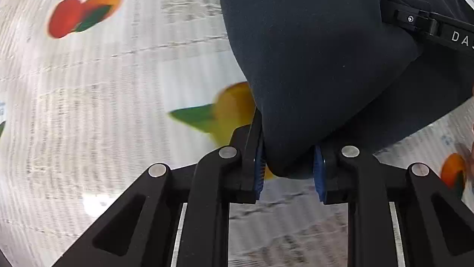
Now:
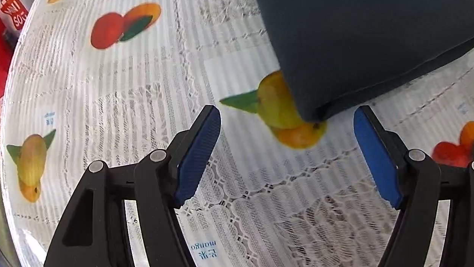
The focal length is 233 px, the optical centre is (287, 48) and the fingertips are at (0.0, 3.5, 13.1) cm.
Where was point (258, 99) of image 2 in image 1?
[213, 115]
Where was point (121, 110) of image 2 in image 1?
[66, 110]
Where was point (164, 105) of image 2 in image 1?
[108, 111]
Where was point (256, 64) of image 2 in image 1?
[215, 74]
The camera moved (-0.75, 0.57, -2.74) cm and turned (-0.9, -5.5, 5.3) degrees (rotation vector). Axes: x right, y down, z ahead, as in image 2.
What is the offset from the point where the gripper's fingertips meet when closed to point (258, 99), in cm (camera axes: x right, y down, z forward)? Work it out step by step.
In image 1: (213, 115)
Lens distortion: too large to triangulate
Depth: about 16.2 cm
Right of the camera = (x - centre x) * depth / focal length = (258 - 287) * 16.2 / 233 = -2.0 cm
Down from the camera = (y - centre y) * depth / focal length = (99 - 48) * 16.2 / 233 = 3.5 cm
Offset = (right, down, depth) - fingertips = (-2.0, 3.5, 16.2) - (0.0, 3.5, 13.1) = (-2.0, 0.0, 3.1) cm
Between the fingers? no
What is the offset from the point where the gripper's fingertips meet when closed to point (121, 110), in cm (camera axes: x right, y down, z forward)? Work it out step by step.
In image 1: (66, 110)
Lens distortion: too large to triangulate
Depth: about 13.8 cm
Right of the camera: about -12.4 cm
Down from the camera: about 4.6 cm
Offset = (right, down, depth) - fingertips = (-12.4, 4.6, 13.8) - (0.0, 3.5, 13.1) = (-12.4, 1.1, 0.7) cm
Between the fingers? no
